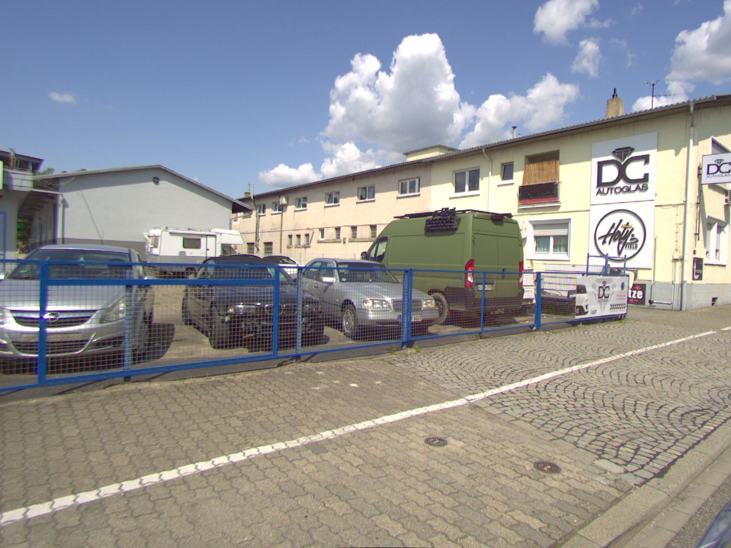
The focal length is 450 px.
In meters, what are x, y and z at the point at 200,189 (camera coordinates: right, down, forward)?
(-11.97, -5.93, 33.55)

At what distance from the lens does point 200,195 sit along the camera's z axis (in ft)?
110

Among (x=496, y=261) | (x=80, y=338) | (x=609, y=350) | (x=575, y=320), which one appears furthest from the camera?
(x=575, y=320)

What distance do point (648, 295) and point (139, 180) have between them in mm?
30406

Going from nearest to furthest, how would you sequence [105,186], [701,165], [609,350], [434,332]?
[609,350], [434,332], [701,165], [105,186]

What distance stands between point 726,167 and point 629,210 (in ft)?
10.8

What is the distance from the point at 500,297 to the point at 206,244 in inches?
855

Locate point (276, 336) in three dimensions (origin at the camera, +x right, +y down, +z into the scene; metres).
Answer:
(-1.35, 0.92, 7.00)

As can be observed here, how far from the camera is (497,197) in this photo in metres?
22.5

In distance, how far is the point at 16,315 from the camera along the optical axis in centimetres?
501

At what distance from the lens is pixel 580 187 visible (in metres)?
19.1

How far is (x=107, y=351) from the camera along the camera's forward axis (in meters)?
5.45

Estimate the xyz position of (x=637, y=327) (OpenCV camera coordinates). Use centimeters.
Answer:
(667, 125, 1083)

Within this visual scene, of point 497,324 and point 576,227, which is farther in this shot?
point 576,227

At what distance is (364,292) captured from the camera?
799 cm

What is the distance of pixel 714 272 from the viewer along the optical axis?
17.2 metres

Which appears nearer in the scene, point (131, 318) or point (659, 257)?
point (131, 318)

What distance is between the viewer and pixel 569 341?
27.9 ft

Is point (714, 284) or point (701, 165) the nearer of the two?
point (701, 165)

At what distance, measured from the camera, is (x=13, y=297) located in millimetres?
5159

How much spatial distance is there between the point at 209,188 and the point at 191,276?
30.5m

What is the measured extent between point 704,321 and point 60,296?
50.2ft

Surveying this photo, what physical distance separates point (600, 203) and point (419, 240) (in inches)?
450
